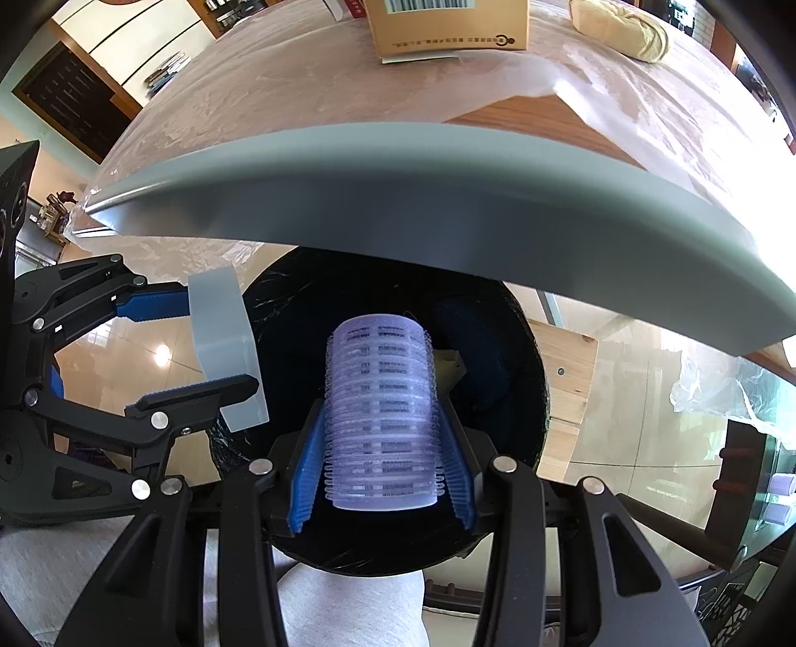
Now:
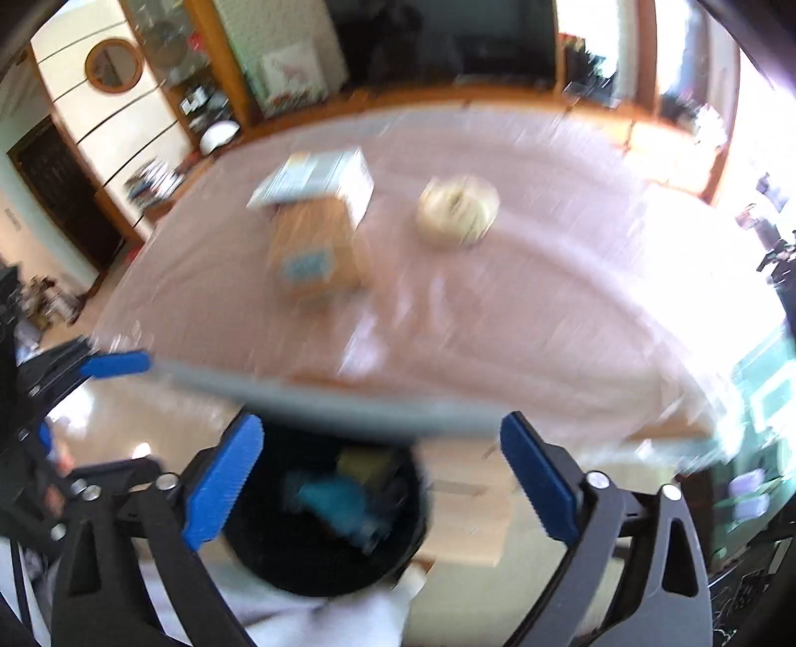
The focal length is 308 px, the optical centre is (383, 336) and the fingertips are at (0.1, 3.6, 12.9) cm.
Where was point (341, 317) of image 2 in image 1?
[502, 60]
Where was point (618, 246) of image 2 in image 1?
out of view
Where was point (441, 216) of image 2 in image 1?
[614, 13]
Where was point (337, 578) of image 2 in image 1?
[390, 543]
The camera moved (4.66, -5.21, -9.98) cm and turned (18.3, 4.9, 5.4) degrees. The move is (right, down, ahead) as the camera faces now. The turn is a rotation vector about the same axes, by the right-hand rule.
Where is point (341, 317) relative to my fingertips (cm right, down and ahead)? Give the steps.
Match in image 1: (502, 60)
Lens distortion: too large to triangulate
Depth ≈ 19.1 cm
Right of the camera = (x − centre x) × depth / focal length = (341 − 383) × 19.1 / 308 = -2.6 cm
Down from the camera = (y − centre y) × depth / focal length = (317 − 336) × 19.1 / 308 = -1.2 cm
Offset = (right, down, depth) − fingertips = (-2.6, -1.2, 19.1) − (0.1, 3.6, 12.9) = (-2.7, -4.8, 6.2) cm
Would closing now pinch that exact spot? no
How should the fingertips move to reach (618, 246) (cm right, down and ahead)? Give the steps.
Match in image 1: out of view, so can't triangulate
Depth ≈ 17.5 cm
Right of the camera ≈ 17.8 cm
Down from the camera ≈ -6.8 cm
Offset = (right, down, depth) − fingertips = (17.8, -6.8, 17.5) − (0.1, 3.6, 12.9) = (17.7, -10.4, 4.6) cm
Would closing now pinch that exact spot? no
